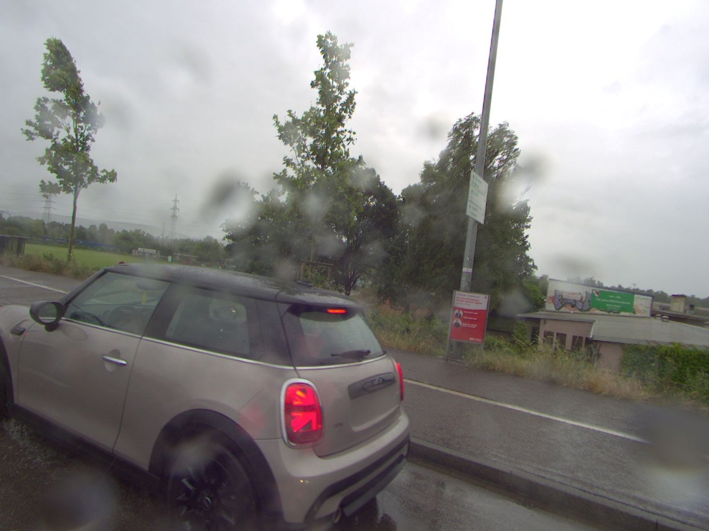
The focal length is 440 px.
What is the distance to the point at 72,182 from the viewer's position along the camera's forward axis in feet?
56.8

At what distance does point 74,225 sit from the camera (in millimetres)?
16768

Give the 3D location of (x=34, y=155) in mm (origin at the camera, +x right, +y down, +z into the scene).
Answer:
(-14908, -4922, 19917)

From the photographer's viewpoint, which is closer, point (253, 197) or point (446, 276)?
point (446, 276)

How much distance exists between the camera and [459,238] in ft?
113

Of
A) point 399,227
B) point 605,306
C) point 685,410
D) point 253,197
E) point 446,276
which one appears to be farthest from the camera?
point 605,306

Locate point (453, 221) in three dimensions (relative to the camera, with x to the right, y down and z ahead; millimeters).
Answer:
(8295, -3542, 37446)

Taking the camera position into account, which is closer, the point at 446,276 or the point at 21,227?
the point at 21,227

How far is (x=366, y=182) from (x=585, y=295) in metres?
48.2

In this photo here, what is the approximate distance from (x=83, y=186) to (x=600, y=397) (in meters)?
18.9

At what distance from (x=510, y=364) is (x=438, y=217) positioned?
84.4ft

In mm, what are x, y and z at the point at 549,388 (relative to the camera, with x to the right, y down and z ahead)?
(3071, 1872, 6987)

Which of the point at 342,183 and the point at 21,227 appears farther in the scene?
the point at 21,227

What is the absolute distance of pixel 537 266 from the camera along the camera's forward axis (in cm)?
5268

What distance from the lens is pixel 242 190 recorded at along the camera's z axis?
44.0 metres

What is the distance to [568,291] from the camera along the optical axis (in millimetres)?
51841

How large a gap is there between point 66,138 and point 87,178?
1.87 meters

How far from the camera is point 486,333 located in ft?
26.3

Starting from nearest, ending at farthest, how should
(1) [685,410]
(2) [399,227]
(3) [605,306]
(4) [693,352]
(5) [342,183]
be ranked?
(1) [685,410] → (5) [342,183] → (4) [693,352] → (2) [399,227] → (3) [605,306]

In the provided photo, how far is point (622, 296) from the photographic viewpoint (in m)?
49.2

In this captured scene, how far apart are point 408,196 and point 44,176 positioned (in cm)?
2757

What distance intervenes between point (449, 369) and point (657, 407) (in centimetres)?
298

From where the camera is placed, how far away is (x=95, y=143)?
714 inches
